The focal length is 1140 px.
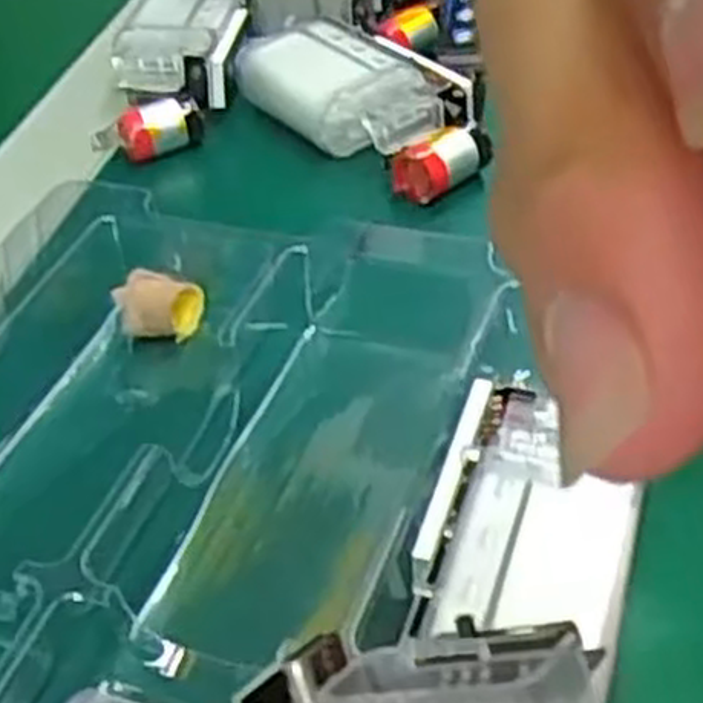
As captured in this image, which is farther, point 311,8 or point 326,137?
point 311,8

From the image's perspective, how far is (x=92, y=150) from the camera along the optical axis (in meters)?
0.40

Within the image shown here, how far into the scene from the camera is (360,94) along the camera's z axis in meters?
0.37

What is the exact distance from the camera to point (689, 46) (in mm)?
84

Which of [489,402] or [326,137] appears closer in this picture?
[489,402]

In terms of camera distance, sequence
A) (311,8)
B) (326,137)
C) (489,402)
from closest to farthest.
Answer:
(489,402) < (326,137) < (311,8)

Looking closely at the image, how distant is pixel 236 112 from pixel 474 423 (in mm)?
196

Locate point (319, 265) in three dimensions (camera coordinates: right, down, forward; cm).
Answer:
(-0.9, -2.2, 30.0)

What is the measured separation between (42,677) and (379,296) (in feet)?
0.43

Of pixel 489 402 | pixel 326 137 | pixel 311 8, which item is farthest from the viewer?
pixel 311 8

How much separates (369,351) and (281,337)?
0.080 ft

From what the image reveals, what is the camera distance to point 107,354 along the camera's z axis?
30.8 cm

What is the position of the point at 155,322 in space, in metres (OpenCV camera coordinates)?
(-0.053, -0.008, 0.306)

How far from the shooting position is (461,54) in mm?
396

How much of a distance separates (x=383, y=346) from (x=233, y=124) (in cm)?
13.1

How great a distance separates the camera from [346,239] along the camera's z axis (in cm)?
29.7

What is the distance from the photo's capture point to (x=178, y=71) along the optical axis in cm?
39.1

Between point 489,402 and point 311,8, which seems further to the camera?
point 311,8

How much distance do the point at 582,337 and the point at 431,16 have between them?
0.35 meters

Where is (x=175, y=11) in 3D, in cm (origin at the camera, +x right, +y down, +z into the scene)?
(-7.0, -13.5, 45.6)

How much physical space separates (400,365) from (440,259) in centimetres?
3.3

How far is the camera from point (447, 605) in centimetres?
21.3

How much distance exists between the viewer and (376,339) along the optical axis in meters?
0.30
